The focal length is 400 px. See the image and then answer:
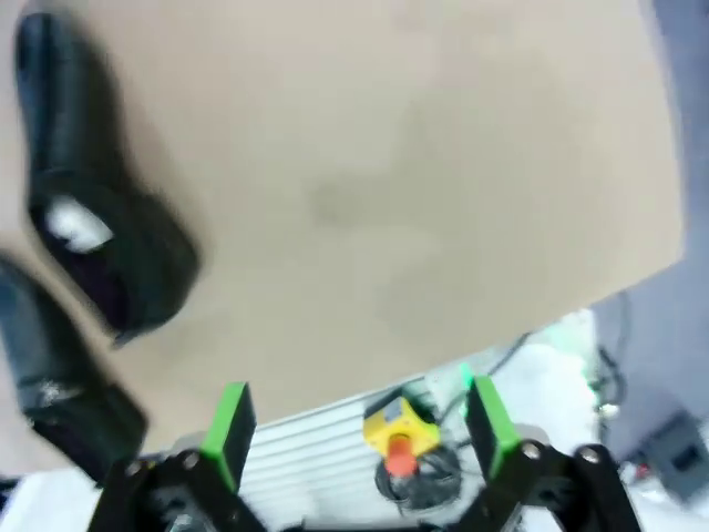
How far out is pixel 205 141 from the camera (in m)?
0.27

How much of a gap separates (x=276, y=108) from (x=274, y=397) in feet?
0.86

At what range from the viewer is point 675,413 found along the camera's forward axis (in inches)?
64.43

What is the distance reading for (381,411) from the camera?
1.725ft

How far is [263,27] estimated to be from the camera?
0.753 ft

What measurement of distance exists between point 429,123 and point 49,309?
37.6 centimetres

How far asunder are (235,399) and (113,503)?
0.05 meters

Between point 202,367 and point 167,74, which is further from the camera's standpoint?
point 202,367

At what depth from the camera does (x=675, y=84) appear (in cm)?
95.4

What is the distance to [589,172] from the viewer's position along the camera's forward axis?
0.887 ft

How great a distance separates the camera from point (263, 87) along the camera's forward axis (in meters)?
0.25

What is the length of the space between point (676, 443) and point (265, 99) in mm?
2490

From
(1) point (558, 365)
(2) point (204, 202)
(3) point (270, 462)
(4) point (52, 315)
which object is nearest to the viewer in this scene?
(2) point (204, 202)

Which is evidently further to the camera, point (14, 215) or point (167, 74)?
point (14, 215)

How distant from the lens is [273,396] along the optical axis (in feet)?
1.22

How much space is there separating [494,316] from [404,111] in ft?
0.60

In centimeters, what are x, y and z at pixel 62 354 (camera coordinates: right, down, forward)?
(-28.0, 7.7, 31.1)

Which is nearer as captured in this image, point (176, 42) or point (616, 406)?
point (176, 42)

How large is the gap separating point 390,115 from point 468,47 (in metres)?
0.07

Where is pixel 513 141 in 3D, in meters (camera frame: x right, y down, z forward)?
(0.114, -0.095, 0.263)

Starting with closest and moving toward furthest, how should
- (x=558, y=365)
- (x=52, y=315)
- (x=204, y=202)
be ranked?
(x=204, y=202) < (x=52, y=315) < (x=558, y=365)

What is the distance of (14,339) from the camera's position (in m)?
0.28

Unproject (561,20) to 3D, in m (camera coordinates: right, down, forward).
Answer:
(0.147, -0.180, 0.220)
